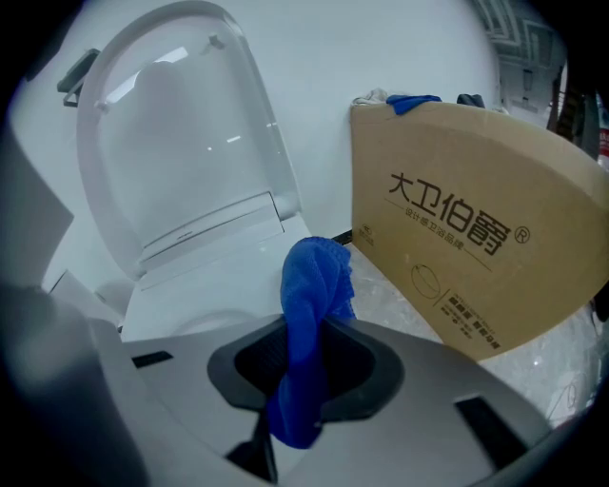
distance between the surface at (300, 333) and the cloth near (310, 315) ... 1.4 cm.
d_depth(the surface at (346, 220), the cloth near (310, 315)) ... 60.5 cm.
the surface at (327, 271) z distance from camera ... 10.3 cm.
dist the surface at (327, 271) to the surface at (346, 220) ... 63.6 cm.
